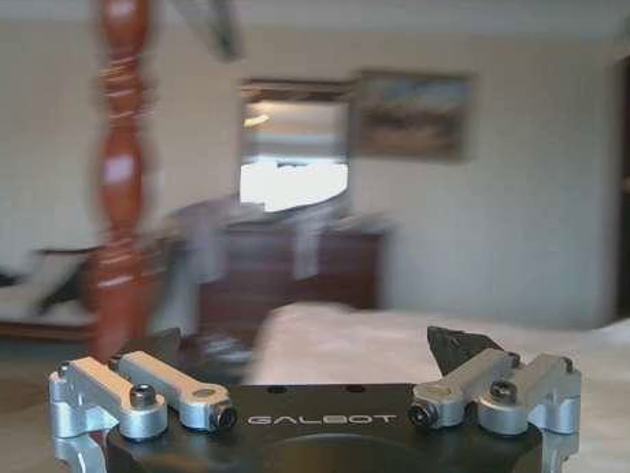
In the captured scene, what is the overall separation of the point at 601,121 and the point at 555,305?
4.222ft

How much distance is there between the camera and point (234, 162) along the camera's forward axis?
3.712 metres

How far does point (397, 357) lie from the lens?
1236 millimetres

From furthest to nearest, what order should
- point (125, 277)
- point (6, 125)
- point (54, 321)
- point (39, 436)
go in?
point (6, 125)
point (54, 321)
point (39, 436)
point (125, 277)

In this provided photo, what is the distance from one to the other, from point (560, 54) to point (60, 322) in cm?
363.5

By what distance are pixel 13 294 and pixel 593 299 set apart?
3.766m

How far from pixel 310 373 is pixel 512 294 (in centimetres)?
306.9

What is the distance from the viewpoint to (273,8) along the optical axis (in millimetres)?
3693

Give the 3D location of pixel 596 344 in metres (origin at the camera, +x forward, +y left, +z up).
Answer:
(1.598, -0.795, -0.305)

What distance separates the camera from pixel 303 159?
3.704 m

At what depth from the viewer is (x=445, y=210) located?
12.345 feet

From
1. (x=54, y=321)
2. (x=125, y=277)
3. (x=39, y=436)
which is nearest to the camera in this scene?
(x=125, y=277)

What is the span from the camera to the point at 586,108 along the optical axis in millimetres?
3759

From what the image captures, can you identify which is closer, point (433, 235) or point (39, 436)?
point (39, 436)

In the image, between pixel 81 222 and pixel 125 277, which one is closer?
pixel 125 277

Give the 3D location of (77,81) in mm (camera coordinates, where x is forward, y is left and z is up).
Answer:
(3679, 1691, 1103)

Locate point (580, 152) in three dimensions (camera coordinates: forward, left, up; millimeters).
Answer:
(3768, -1795, 573)

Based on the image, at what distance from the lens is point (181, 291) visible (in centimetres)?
370.3

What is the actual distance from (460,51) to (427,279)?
1579mm

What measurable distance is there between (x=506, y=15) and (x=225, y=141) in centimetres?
211.7

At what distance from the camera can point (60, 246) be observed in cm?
369.6

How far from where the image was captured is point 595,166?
3.771 m
